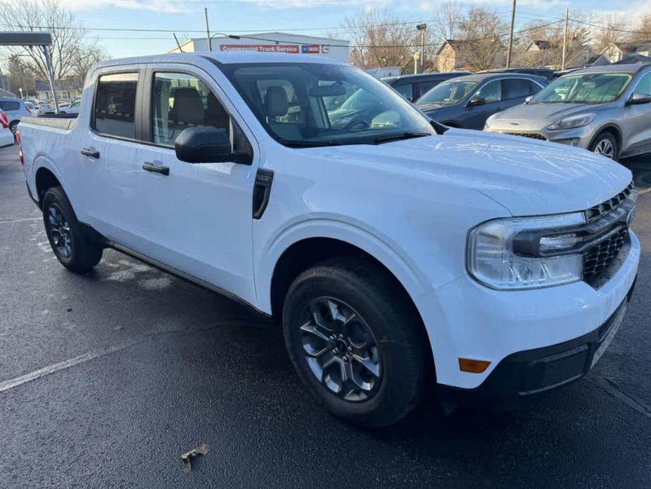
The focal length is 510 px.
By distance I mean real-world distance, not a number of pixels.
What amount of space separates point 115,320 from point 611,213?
3.46 meters

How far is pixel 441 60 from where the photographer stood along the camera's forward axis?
68.4 meters

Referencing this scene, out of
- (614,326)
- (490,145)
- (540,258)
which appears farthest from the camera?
(490,145)

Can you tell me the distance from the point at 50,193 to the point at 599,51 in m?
78.1

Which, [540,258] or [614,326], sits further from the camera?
[614,326]

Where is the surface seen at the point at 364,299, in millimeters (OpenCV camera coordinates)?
(172, 241, 2240)

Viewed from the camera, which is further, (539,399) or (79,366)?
(79,366)

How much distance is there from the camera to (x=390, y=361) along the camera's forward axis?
222 cm

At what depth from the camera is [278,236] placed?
8.52 ft

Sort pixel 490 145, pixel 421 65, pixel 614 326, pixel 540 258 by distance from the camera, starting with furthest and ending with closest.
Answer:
pixel 421 65
pixel 490 145
pixel 614 326
pixel 540 258

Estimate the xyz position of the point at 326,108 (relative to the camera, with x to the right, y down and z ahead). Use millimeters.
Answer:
(9, -846, 3209)

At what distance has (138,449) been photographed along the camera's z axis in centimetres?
252

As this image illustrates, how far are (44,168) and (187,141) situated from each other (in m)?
2.97

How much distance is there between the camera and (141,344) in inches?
141

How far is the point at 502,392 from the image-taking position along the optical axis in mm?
2041

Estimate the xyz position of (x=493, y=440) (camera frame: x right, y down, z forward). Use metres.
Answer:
(0.82, 0.95, 2.50)

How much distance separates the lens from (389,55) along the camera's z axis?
62375mm

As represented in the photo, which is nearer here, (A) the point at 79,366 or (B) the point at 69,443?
(B) the point at 69,443

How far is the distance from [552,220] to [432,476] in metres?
1.23

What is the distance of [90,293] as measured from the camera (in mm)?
4555

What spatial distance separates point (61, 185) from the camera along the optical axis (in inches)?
181

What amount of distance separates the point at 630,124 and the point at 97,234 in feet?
24.0

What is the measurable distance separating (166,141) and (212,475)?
6.80ft
